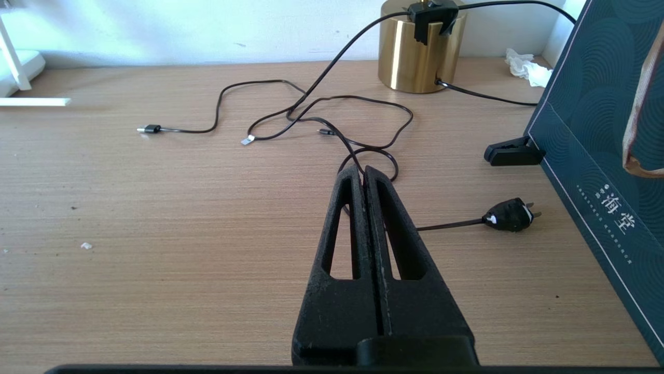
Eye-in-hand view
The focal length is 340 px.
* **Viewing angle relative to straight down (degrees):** 43
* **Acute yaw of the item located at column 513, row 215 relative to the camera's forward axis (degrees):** 76
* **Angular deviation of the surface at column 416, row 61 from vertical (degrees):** 0
